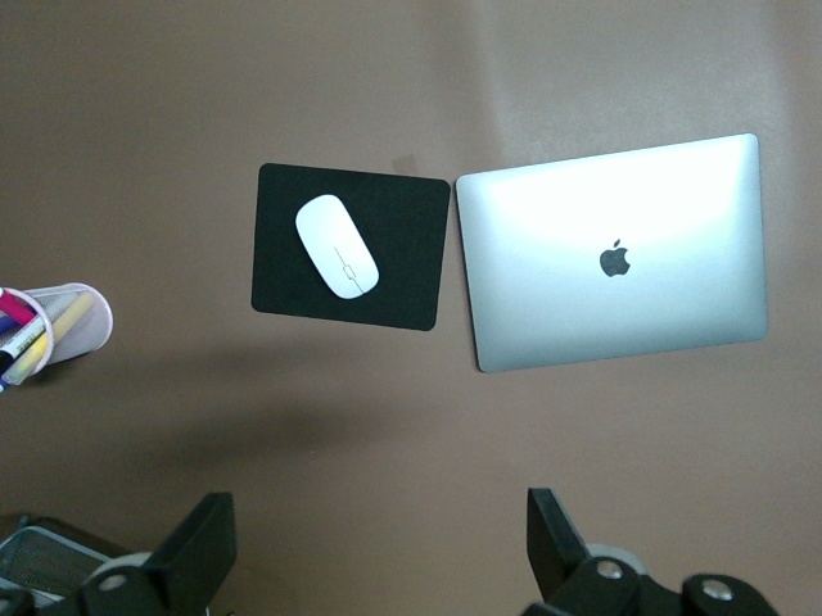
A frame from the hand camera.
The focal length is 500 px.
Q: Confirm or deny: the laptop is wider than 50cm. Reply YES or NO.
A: NO
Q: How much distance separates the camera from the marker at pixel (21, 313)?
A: 46.7cm
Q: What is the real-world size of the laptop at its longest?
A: 30.3cm
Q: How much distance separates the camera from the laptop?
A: 51.3cm
